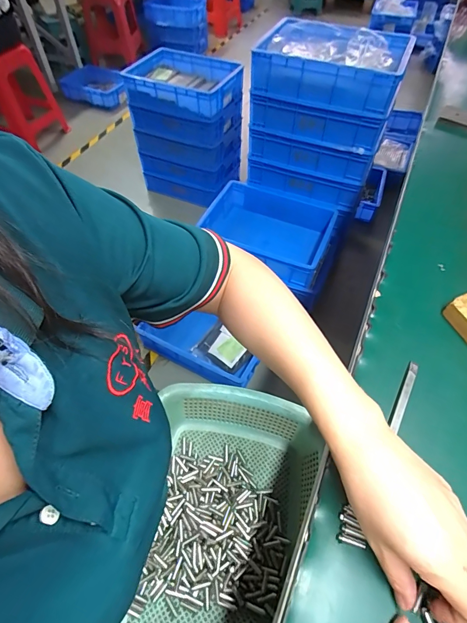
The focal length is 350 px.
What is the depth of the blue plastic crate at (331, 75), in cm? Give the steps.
Endpoints: (251, 55), (403, 78)
True size ≈ 44.7 cm
Size in the image = √((403 − 251)² + (78 − 55)²) = 154 px
Distance = focal length × true size ÷ size in the image = 350 × 44.7 ÷ 154 = 101.6 cm
